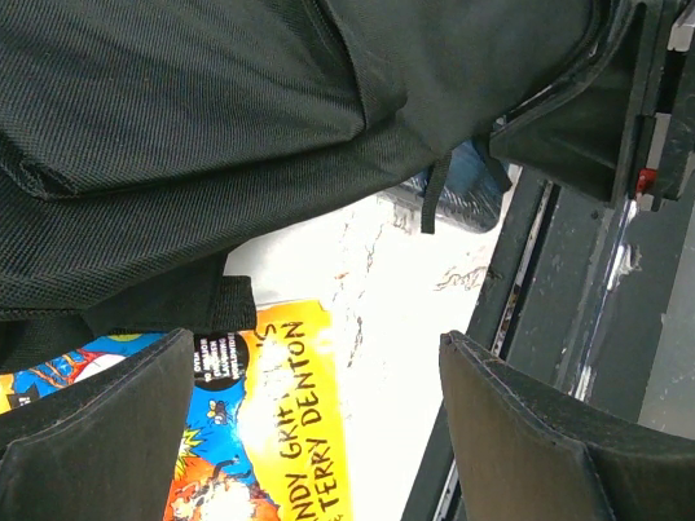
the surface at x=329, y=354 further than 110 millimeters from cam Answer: yep
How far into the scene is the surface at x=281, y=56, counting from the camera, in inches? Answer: 8.6 inches
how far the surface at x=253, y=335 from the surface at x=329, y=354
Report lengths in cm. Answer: 4.2 centimeters
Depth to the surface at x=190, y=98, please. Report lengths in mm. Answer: 187 millimeters
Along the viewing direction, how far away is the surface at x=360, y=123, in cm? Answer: 22.6 centimeters
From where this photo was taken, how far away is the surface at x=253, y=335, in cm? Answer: 24.9 centimeters
